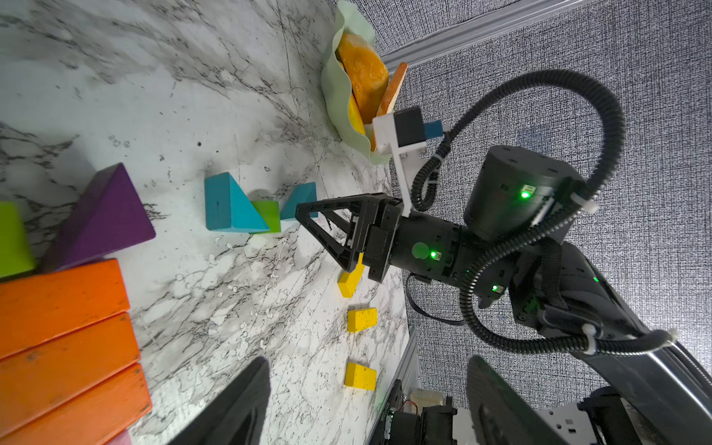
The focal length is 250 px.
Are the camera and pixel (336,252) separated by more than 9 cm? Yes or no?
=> yes
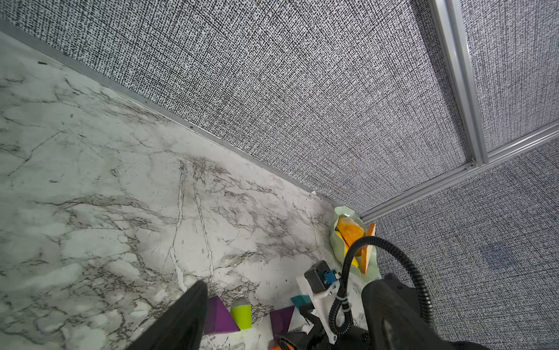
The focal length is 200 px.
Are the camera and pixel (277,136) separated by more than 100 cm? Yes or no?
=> no
